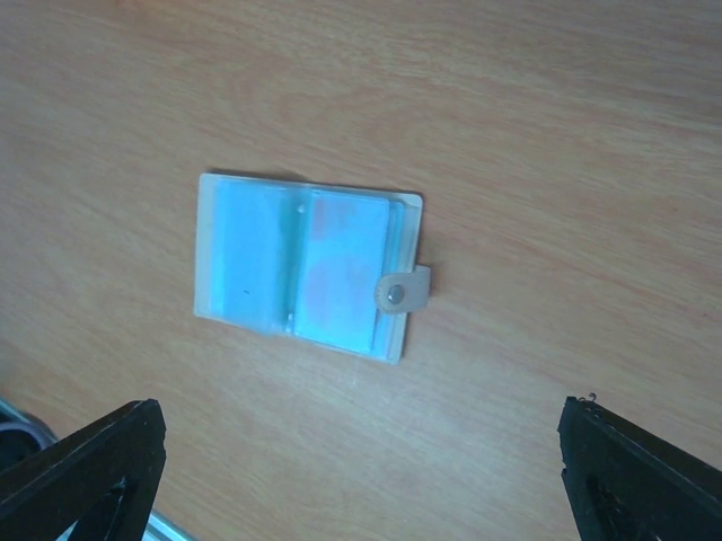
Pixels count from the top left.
The width across the card holder works out to 4 in.
